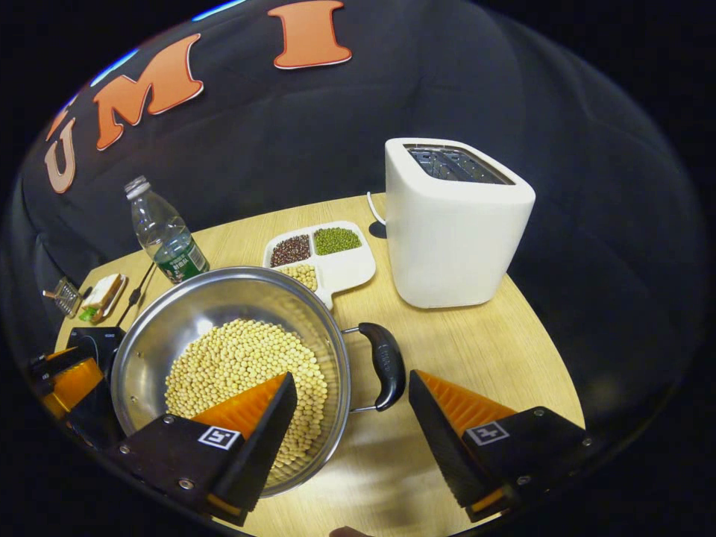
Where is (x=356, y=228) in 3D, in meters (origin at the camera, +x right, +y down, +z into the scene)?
(-0.003, -0.073, 0.380)

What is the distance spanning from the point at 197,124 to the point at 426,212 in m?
0.54

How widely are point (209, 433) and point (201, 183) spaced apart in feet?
1.96

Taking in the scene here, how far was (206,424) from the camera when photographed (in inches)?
2.72

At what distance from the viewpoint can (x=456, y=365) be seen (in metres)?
0.20

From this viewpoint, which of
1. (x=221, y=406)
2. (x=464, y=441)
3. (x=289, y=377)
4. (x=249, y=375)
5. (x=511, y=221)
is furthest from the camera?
(x=249, y=375)

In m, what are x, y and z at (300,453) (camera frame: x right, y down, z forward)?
(-0.046, 0.175, 0.138)

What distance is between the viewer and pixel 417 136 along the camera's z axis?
18.28 inches

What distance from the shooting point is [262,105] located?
14.07 inches

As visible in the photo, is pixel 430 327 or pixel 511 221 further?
pixel 430 327

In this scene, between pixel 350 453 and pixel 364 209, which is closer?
pixel 350 453

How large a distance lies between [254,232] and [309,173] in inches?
7.96

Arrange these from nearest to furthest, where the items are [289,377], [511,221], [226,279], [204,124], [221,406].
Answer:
[221,406]
[289,377]
[511,221]
[226,279]
[204,124]

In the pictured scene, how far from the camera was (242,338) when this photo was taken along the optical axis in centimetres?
24.0

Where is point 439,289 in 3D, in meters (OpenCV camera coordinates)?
(0.081, 0.023, 0.227)

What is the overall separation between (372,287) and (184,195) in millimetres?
537

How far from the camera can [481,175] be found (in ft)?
0.68

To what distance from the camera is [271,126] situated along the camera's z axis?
402 millimetres

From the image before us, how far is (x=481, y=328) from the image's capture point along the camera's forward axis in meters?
0.23

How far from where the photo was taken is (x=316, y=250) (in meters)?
0.35

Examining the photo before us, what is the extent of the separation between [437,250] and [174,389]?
330 millimetres

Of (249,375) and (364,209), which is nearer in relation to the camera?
(249,375)

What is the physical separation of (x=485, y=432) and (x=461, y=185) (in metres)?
0.17
